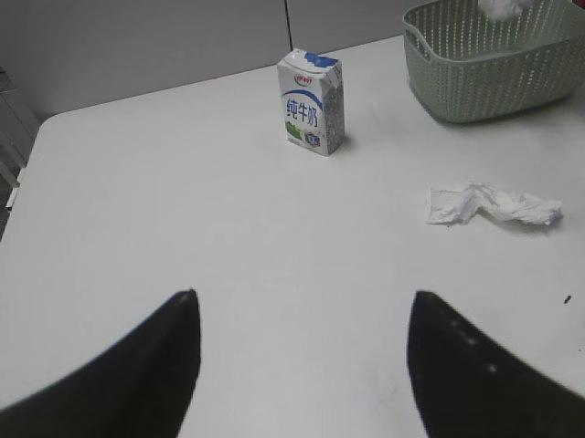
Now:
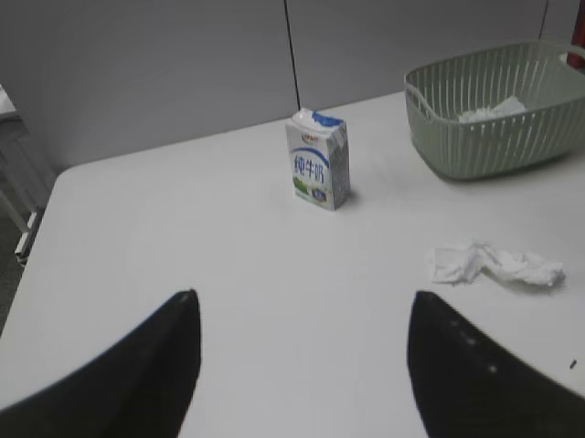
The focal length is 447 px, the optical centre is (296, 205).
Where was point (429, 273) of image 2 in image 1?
[424, 214]
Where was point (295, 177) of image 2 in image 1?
[288, 122]
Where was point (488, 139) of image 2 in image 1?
[489, 79]
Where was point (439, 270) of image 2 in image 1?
[434, 211]
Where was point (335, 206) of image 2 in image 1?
[330, 151]
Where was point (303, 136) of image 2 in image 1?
[296, 77]
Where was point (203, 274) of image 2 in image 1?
[195, 219]
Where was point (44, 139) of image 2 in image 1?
[26, 84]
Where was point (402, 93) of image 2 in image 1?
[401, 36]
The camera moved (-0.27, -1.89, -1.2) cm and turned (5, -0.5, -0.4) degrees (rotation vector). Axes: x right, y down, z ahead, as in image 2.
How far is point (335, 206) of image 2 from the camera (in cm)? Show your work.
Same point in image 1: (330, 151)
Lens distortion: small
Corrected for the turn = (330, 151) rotated by (-5, 0.5, 0.4) degrees = (334, 190)
Disparity in y = 190 - 206 = -16 px
Pixels from centre = 190 - 205 = -15 px
Depth = (focal length × move down - pixels from centre × move ahead) / disparity = (447 × (-1.89) - (-15) × (-1.2)) / (-16) = (-844.83 - 18) / (-16) = -862.83 / (-16) = 53.9 cm
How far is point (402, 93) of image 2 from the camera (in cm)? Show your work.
Same point in image 1: (401, 36)
Lens distortion: small
Corrected for the turn = (401, 36) rotated by (-5, 0.5, 0.4) degrees = (403, 80)
Disparity in y = 80 - 93 = -13 px
Pixels from centre = 80 - 205 = -125 px
Depth = (focal length × move down - pixels from centre × move ahead) / disparity = (447 × (-1.89) - (-125) × (-1.2)) / (-13) = (-844.83 - 150) / (-13) = -994.83 / (-13) = 76.5 cm
